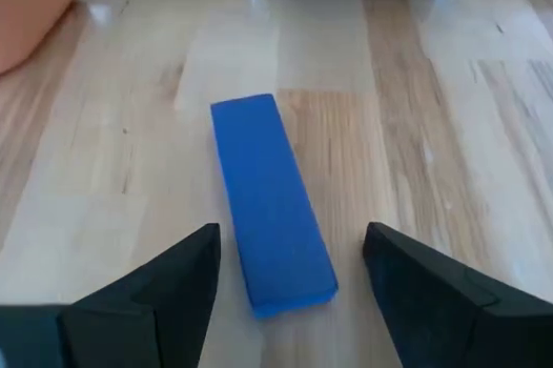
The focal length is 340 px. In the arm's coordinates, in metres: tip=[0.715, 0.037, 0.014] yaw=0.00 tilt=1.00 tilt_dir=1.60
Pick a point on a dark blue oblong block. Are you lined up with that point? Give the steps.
Dark blue oblong block: at (287, 269)
Where the gripper would land if it went straight down: (292, 237)
Error right in the image ≈ -0.003 m
Error up in the image ≈ -0.013 m
Image right, in the arm's axes = (cos(yaw), sin(yaw)) = (cos(0.00), sin(0.00)) = (1.000, 0.000)
Image up, in the arm's axes = (-sin(yaw), cos(yaw)) = (0.000, 1.000)
Move = error right × image right + error up × image up = -0.003 × (1.000, 0.000) + (-0.013) × (0.000, 1.000) = (-0.003, -0.013) m
Target = tip + move = (0.715, 0.037) + (-0.003, -0.013) = (0.712, 0.024) m
Distance to move = √((-0.003)² + (-0.013)²) = 0.013 m
Lined up (within 0.02 m)? 0.013 < 0.02, so yes
